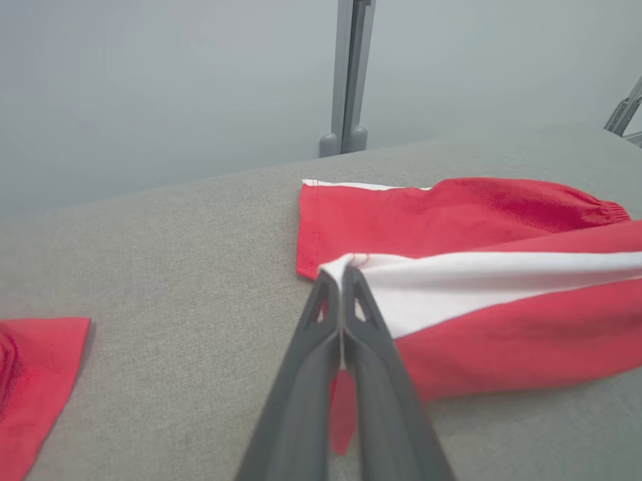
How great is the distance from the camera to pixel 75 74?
510mm

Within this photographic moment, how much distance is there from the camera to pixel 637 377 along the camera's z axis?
0.237 m

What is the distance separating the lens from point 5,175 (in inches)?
22.03

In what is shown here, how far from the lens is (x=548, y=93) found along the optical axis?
0.881 meters

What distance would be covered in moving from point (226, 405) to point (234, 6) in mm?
555

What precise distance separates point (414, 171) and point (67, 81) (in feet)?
1.668

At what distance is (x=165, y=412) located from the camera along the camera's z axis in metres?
0.216

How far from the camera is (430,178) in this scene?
40.8cm

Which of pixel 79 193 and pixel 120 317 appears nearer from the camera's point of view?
pixel 120 317

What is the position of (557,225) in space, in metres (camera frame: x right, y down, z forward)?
(0.232, -0.015, 0.317)

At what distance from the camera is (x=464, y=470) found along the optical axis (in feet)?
0.637

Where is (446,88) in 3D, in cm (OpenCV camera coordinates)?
(28.5, -34.6, 76.8)

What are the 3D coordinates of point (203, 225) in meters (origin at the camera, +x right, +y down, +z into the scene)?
(-0.114, -0.014, 0.344)

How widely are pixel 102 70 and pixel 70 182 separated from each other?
0.203 m

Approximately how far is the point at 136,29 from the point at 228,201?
32.9 centimetres

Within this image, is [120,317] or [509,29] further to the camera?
[509,29]

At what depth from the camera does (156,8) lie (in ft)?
1.625

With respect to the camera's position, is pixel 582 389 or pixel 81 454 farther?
pixel 582 389

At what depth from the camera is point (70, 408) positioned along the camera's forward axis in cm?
21.7

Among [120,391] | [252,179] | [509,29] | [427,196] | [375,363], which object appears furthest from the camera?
[509,29]

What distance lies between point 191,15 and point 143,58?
0.315ft

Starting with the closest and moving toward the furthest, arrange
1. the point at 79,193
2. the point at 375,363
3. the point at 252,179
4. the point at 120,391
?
the point at 375,363 → the point at 120,391 → the point at 252,179 → the point at 79,193

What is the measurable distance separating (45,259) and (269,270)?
0.199 metres
